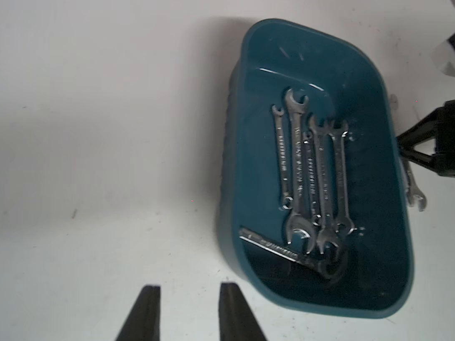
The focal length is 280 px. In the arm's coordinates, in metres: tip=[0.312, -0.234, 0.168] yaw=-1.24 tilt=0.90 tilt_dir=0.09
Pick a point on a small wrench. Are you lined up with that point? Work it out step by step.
Small wrench: pixel (276, 110)
Going straight down, the gripper lands at: (139, 275)
Gap right in the picture ≈ 0.144 m
Gap up in the picture ≈ 0.160 m
Picture right, in the arm's axes = (cos(yaw), sin(yaw)) = (cos(-1.24), sin(-1.24)) = (0.325, -0.946)
Picture up, in the arm's axes = (-sin(yaw), cos(yaw)) = (0.946, 0.325)
Move = gap right · picture right + gap up · picture up = 0.144 · (0.325, -0.946) + 0.160 · (0.946, 0.325) = (0.198, -0.084) m
New position = tip + move = (0.312, -0.234) + (0.198, -0.084) = (0.510, -0.318) m
Distance to move = √(0.198² + (-0.084)²) = 0.215 m
Lined up (within 0.02 m)? 0.215 ≥ 0.02, so no
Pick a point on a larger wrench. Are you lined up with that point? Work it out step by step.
Larger wrench: pixel (298, 225)
Going straight down, the gripper lands at: (139, 275)
Gap right in the picture ≈ 0.152 m
Gap up in the picture ≈ 0.040 m
Picture right, in the arm's axes = (cos(yaw), sin(yaw)) = (cos(-1.24), sin(-1.24)) = (0.325, -0.946)
Picture up, in the arm's axes = (-sin(yaw), cos(yaw)) = (0.946, 0.325)
Move = gap right · picture right + gap up · picture up = 0.152 · (0.325, -0.946) + 0.040 · (0.946, 0.325) = (0.087, -0.131) m
New position = tip + move = (0.312, -0.234) + (0.087, -0.131) = (0.399, -0.365) m
Distance to move = √(0.087² + (-0.131)²) = 0.157 m
Lined up (within 0.02 m)? 0.157 ≥ 0.02, so no
